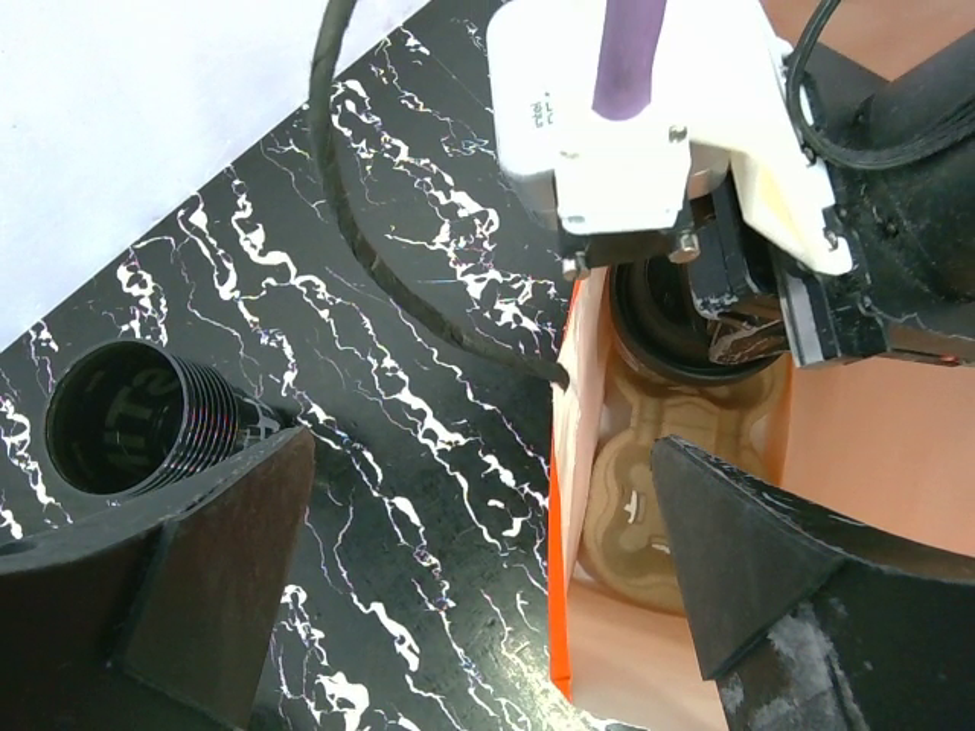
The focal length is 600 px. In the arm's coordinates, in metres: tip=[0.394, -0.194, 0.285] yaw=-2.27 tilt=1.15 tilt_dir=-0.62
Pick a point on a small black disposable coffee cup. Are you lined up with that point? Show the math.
Small black disposable coffee cup: pixel (140, 419)
Spot straight below the gripper: (552, 506)
Error right in the picture ≈ -0.261 m
Error up in the picture ≈ 0.050 m
Picture right, in the arm's axes = (cos(yaw), sin(yaw)) = (cos(-2.27), sin(-2.27)) = (-0.644, -0.765)
Picture up, in the arm's axes = (-sin(yaw), cos(yaw)) = (0.765, -0.644)
Move = error right × picture right + error up × picture up = -0.261 × (-0.644, -0.765) + 0.050 × (0.765, -0.644) = (0.206, 0.167) m
Goal = tip + move = (0.394, -0.194) + (0.206, 0.167) = (0.600, -0.027) m
Length of the move = √(0.206² + 0.167²) = 0.265 m
Lined up (within 0.02 m)? 0.265 ≥ 0.02, so no
